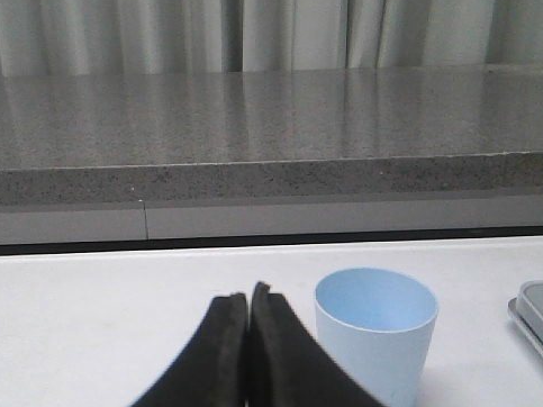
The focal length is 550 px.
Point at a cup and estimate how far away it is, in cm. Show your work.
Position in the image: (377, 335)
Endpoints: (316, 323), (428, 351)
Size in the image = √((428 - 316)² + (351 - 323)²) = 115 px
Physical size ≈ 6.8 cm
Depth = focal length · physical size / size in the image = 550 · 6.8 / 115 = 32.5 cm
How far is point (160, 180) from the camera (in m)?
0.56
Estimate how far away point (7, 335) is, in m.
0.45
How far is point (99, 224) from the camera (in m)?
0.58
